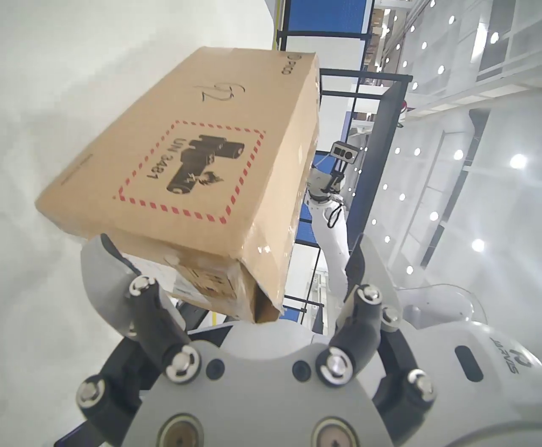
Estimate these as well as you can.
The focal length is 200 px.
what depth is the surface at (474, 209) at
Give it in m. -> about 3.55m
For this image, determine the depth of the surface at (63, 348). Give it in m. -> about 0.17m
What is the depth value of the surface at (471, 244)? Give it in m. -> about 3.55m
